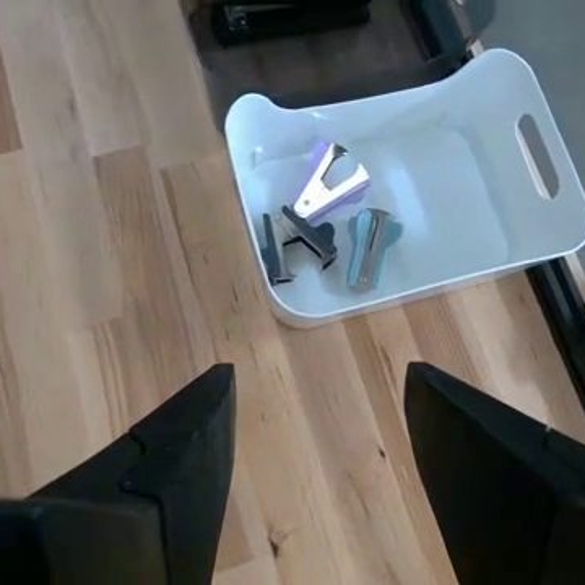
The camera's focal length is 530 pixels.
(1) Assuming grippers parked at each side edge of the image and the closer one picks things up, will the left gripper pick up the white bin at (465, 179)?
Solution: no
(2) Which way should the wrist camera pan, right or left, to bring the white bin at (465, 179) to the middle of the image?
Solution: right
